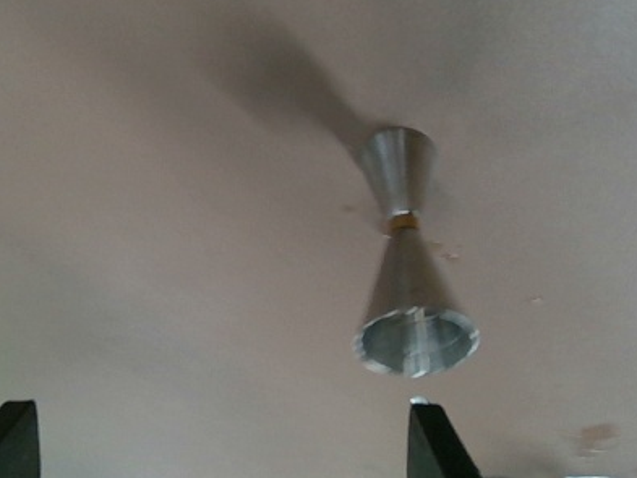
Give me the depth of the surface at [380, 94]. In meters, please.

It's roughly 0.302 meters from the lens.

Say the depth of the surface at [55, 127]. In meters, please.

It's about 0.314 meters away.

So how far away from us is the surface at [132, 166] in this picture? In meters, please.

It's roughly 0.335 meters from the lens.

